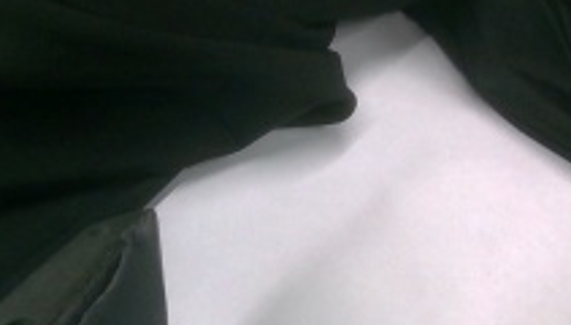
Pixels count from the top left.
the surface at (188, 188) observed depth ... 16.5 cm
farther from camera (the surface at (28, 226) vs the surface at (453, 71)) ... The surface at (453, 71)
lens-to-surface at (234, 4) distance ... 16.0 cm
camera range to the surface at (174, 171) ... 16.4 cm
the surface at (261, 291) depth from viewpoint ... 15.0 cm
